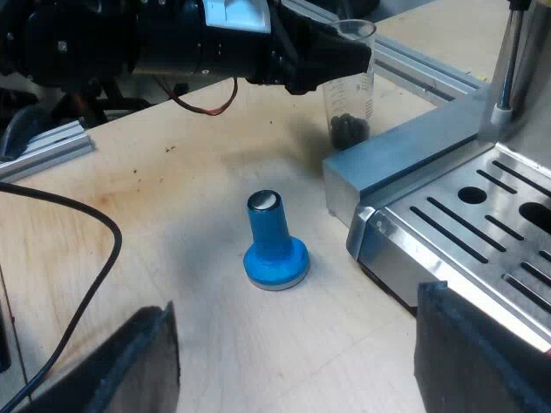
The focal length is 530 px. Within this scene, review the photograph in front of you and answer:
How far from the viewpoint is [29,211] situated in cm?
51.5

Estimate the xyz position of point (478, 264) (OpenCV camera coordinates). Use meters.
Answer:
(0.123, 0.035, 0.322)

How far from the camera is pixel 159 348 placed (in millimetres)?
101

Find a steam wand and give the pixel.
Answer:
(512,50)

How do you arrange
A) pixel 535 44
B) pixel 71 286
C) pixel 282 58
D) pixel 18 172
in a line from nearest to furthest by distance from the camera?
pixel 535 44, pixel 282 58, pixel 71 286, pixel 18 172

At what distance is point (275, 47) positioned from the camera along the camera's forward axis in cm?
38.1

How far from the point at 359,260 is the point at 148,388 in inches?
12.17

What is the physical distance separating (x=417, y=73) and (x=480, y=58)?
0.11 meters

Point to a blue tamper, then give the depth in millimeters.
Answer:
[274, 242], 385 millimeters

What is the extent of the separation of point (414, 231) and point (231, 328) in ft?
0.47

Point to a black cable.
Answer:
(107, 266)

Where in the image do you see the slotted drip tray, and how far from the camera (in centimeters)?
(486, 225), 34.4 centimeters

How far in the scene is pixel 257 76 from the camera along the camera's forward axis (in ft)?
1.33

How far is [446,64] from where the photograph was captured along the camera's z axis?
0.63 metres

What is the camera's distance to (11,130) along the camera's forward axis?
0.55 metres

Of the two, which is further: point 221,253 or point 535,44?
point 221,253

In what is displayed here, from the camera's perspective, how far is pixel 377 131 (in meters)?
0.54

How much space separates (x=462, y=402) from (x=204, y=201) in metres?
0.41

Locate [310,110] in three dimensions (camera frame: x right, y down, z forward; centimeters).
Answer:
(3.9, -10.7, 59.0)

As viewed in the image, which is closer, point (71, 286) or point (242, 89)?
point (71, 286)

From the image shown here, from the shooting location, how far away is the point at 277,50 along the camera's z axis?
38.1cm
